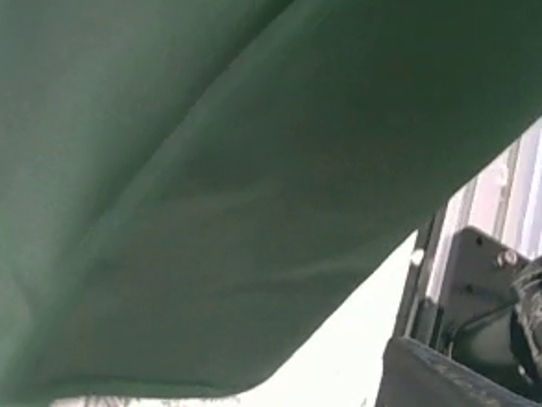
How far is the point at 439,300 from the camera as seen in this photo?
0.49m

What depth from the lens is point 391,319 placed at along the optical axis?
0.47 m

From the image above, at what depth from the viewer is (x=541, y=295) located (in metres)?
0.38

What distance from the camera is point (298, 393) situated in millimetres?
416

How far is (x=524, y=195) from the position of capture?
0.58m

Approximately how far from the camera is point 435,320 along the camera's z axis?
48.2cm

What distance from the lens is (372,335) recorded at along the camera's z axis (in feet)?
1.50
